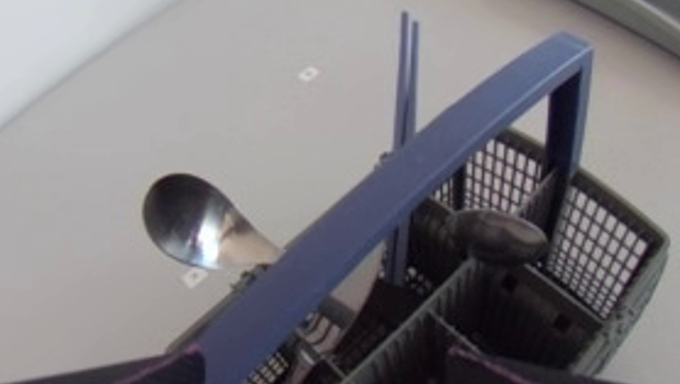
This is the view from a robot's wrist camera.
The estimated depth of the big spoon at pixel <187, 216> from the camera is 24 centimeters.
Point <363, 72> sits 53 centimeters from the camera.
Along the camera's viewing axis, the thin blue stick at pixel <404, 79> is 27 centimeters out.
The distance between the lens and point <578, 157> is 27 centimeters.
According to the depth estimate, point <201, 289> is 41 centimeters from the camera.
